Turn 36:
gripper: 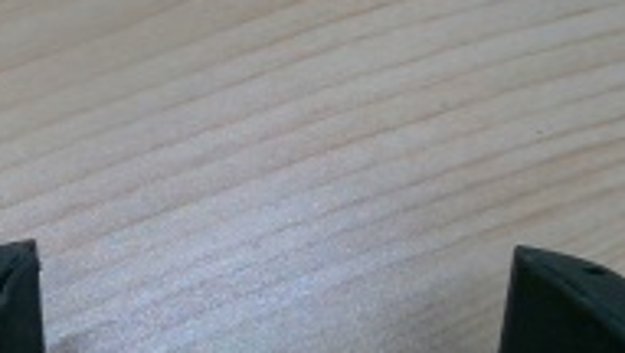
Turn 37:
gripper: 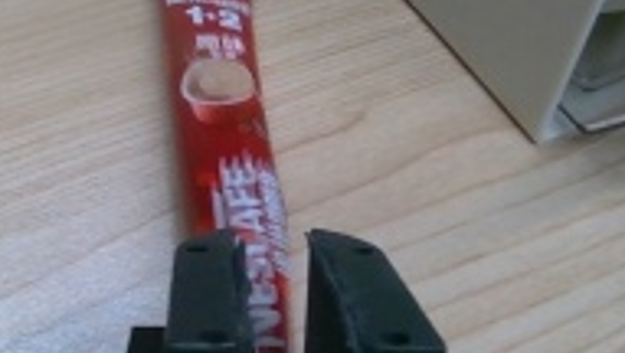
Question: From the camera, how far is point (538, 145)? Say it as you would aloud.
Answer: eighteen centimetres

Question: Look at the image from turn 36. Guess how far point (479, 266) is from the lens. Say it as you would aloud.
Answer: twelve centimetres

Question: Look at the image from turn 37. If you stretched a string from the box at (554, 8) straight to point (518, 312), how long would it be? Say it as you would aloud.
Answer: seven centimetres

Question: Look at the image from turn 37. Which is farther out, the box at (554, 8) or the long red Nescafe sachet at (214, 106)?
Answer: the box

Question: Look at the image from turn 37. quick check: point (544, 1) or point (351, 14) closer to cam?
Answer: point (544, 1)

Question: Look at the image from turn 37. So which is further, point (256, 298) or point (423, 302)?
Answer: point (423, 302)

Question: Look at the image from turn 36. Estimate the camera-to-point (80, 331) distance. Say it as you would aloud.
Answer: ten centimetres

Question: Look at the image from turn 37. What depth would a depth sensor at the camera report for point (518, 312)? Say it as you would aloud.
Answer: fifteen centimetres

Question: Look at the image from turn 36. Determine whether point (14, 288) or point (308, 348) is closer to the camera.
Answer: point (14, 288)

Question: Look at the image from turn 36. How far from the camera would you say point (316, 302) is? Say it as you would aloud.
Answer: eleven centimetres

